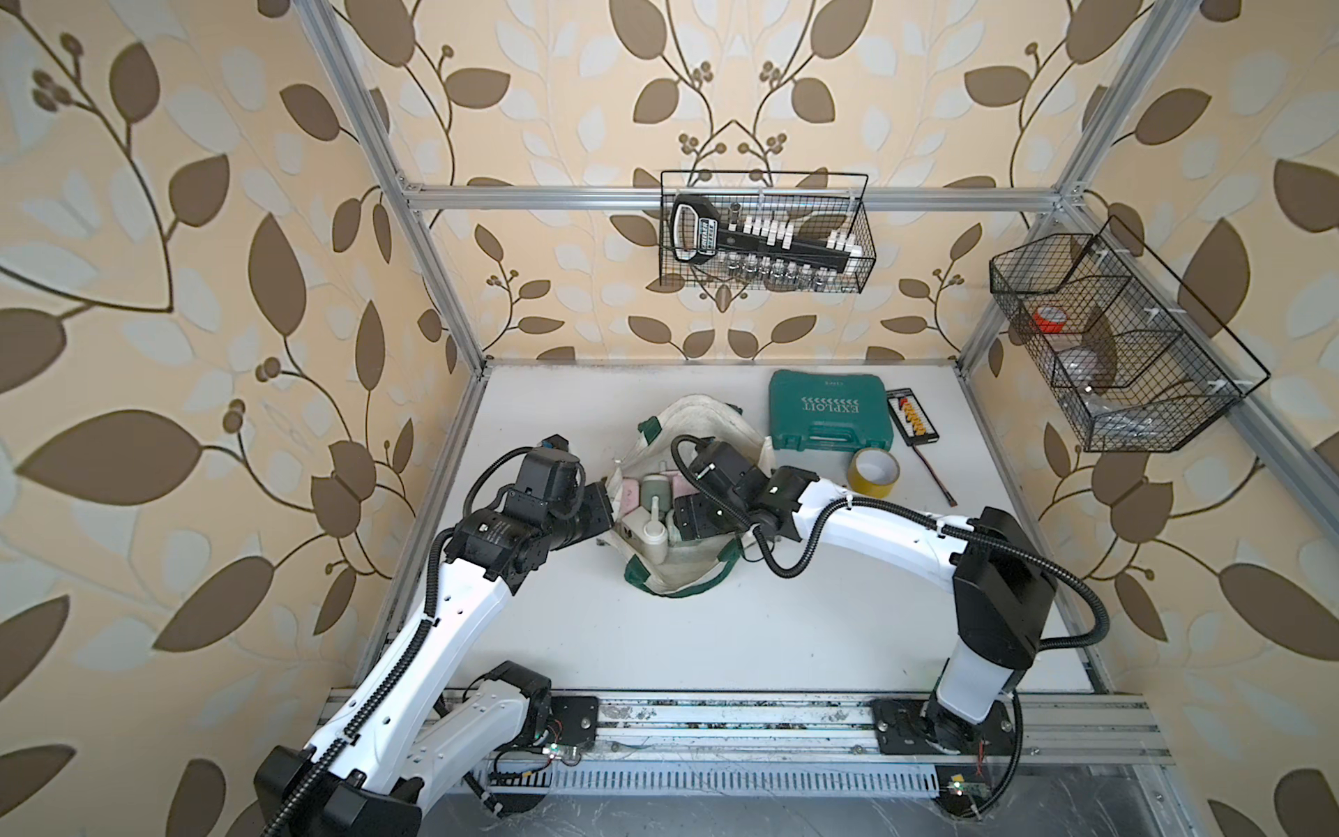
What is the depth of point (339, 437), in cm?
80.3
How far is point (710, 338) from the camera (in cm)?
120.4
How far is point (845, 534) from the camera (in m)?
0.541
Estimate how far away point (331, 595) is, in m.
0.780
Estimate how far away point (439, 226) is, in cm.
99.3
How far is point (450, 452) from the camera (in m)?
1.121
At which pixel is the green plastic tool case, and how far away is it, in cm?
(810, 411), 106.7 cm
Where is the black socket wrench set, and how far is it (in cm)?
(752, 250), 86.6 cm
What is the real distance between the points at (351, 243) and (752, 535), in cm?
78.0
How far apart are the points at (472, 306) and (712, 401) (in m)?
0.638
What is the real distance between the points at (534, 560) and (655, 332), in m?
0.747
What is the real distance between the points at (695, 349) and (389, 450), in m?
0.670
